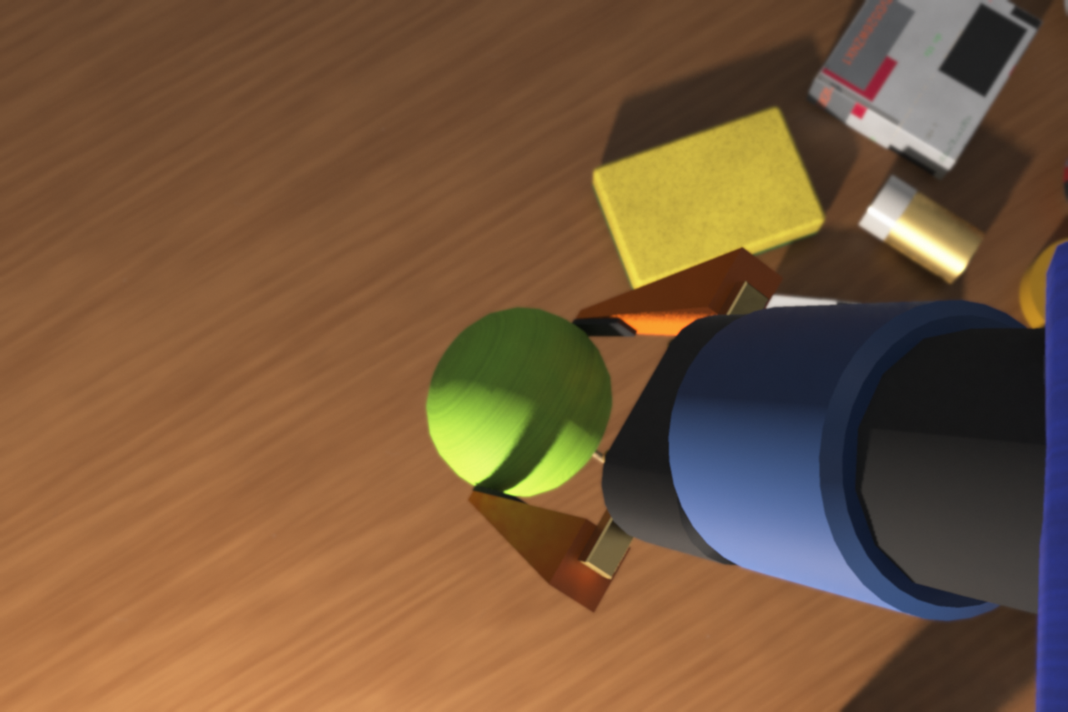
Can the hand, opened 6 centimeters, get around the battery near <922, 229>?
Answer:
yep
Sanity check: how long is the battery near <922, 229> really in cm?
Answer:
6.1 centimeters
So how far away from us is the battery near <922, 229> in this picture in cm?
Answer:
80.7 centimeters
